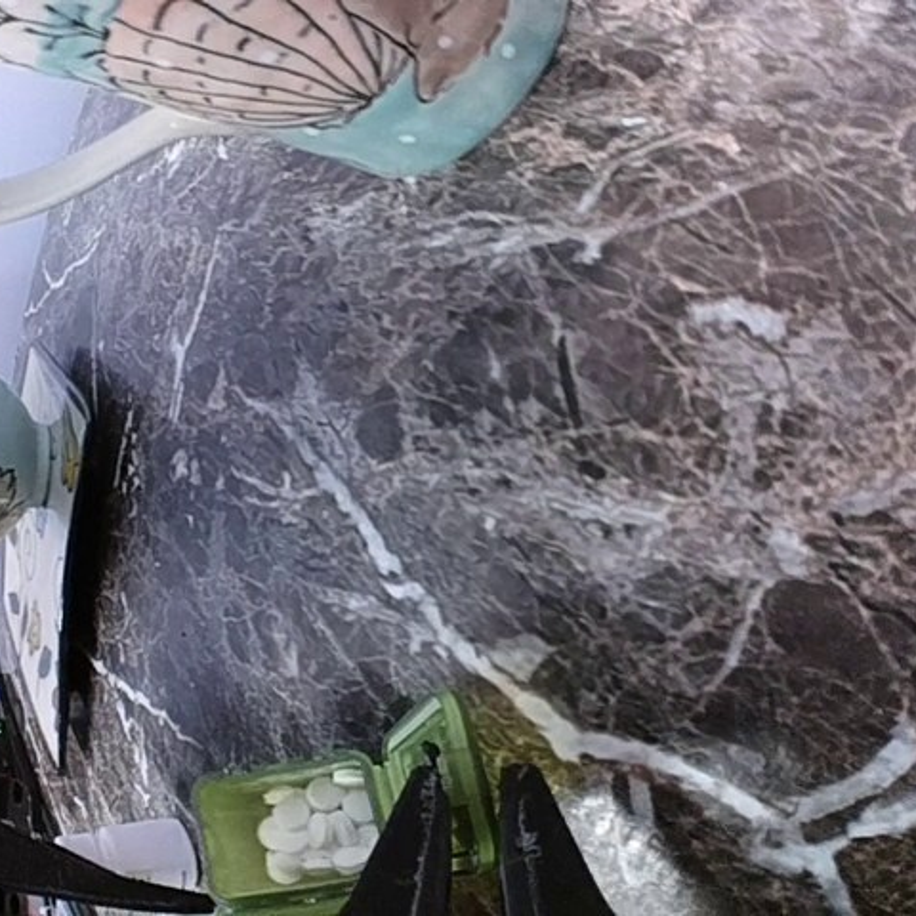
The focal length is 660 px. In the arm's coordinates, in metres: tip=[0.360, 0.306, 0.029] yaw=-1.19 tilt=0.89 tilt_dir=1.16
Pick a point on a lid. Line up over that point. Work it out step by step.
Lid: at (462, 768)
Spot straight below the gripper: (474, 791)
Gap right in the picture ≈ 0.002 m
Gap up in the picture ≈ 0.006 m
Picture right, in the arm's axes = (cos(yaw), sin(yaw)) = (cos(-1.19), sin(-1.19)) = (0.372, -0.928)
Picture up, in the arm's axes = (-sin(yaw), cos(yaw)) = (0.928, 0.372)
Move = gap right × picture right + gap up × picture up = 0.002 × (0.372, -0.928) + 0.006 × (0.928, 0.372) = (0.006, 0.000) m
Goal = tip + move = (0.360, 0.306) + (0.006, 0.000) = (0.366, 0.306) m
Distance to move = √(0.006² + 0.000²) = 0.006 m
Lined up already (within 0.02 m)? 0.006 < 0.02, so yes
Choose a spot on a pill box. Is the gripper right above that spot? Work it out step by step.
Pill box: at (229, 802)
Spot straight below the gripper: (474, 791)
Gap right in the picture ≈ -0.055 m
Gap up in the picture ≈ -0.016 m
Picture right, in the arm's axes = (cos(yaw), sin(yaw)) = (cos(-1.19), sin(-1.19)) = (0.372, -0.928)
Picture up, in the arm's axes = (-sin(yaw), cos(yaw)) = (0.928, 0.372)
Move = gap right × picture right + gap up × picture up = -0.055 × (0.372, -0.928) + (-0.016) × (0.928, 0.372) = (-0.035, 0.045) m
Goal = tip + move = (0.360, 0.306) + (-0.035, 0.045) = (0.325, 0.351) m
Distance to move = √((-0.035)² + 0.045²) = 0.057 m
Lined up (within 0.02 m)? 0.057 ≥ 0.02, so no
